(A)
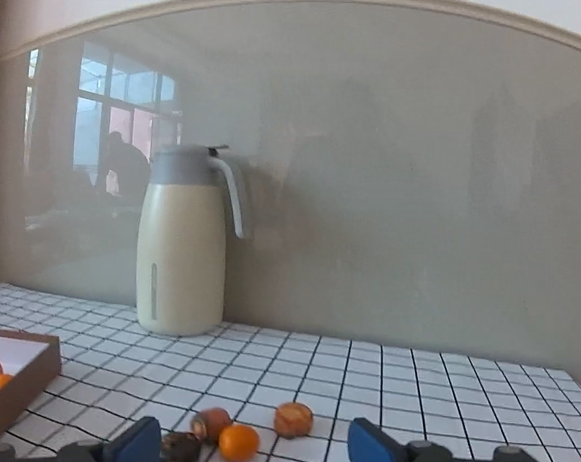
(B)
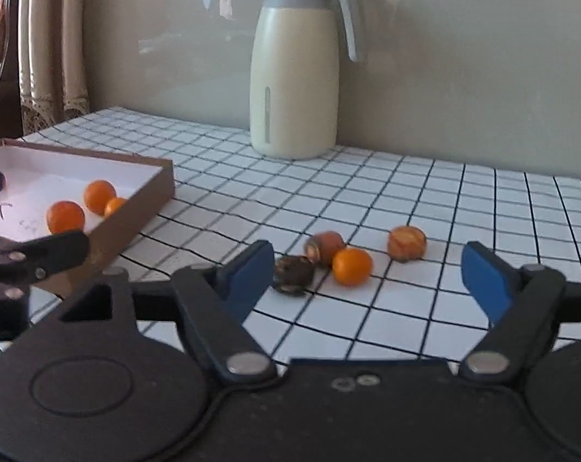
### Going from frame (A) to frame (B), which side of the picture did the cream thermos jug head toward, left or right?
Right.

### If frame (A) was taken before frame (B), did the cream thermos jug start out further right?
No.

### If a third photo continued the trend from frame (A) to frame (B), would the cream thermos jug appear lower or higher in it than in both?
Higher.

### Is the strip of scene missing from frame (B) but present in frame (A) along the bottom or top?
Top.

